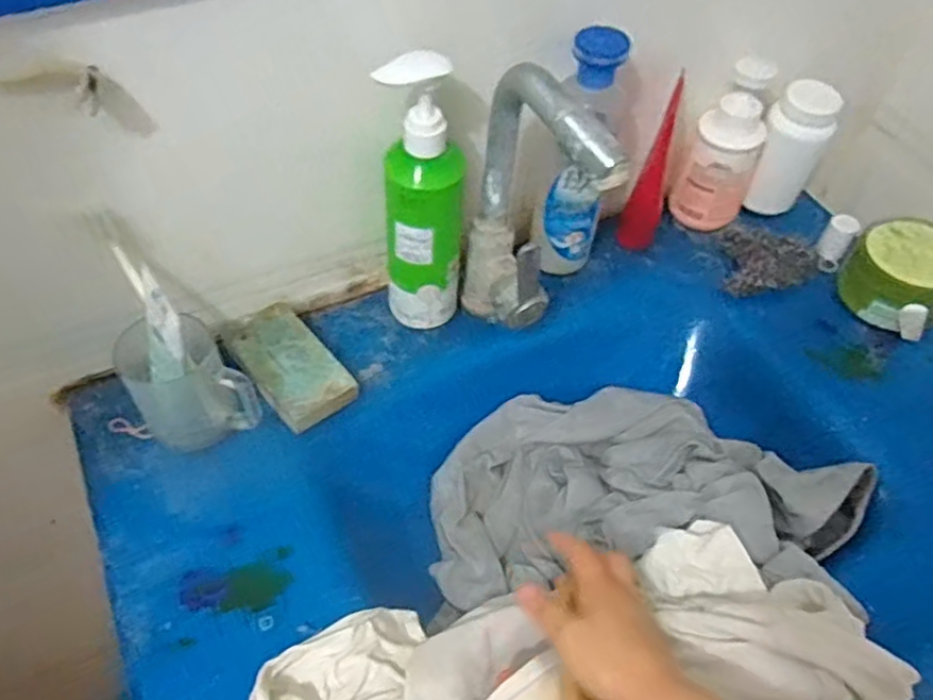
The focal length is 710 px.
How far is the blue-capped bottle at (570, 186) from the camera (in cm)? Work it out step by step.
Edges: (609, 27), (554, 276)
True size ≈ 23.0 cm
Size in pixels = √((609 − 554)² + (276 − 27)²) = 255 px
Depth = focal length × true size ÷ size in pixels = 710 × 23.0 ÷ 255 = 64.0 cm
